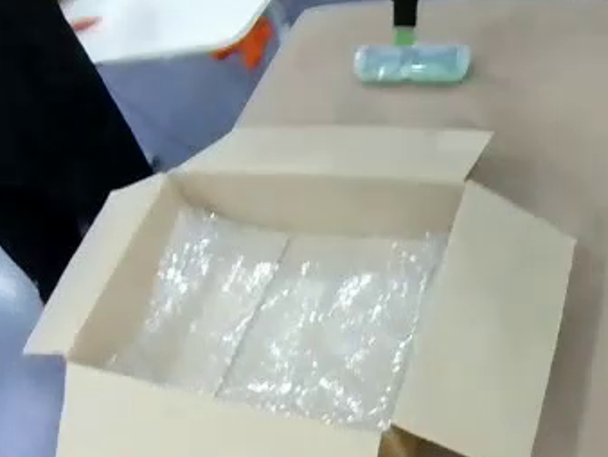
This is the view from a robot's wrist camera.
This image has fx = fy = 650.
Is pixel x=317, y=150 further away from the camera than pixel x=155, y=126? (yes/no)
no
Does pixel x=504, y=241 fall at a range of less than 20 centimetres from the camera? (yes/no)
no
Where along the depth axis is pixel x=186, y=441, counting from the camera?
Looks like 53.8 centimetres.
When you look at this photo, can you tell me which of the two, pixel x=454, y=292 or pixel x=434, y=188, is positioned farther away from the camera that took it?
It would be pixel x=434, y=188.
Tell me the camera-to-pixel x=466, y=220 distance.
Maybe 55.6 centimetres.
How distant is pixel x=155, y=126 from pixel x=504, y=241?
I get 228.8 centimetres.
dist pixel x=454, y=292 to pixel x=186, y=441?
I'd say 26.2 centimetres.
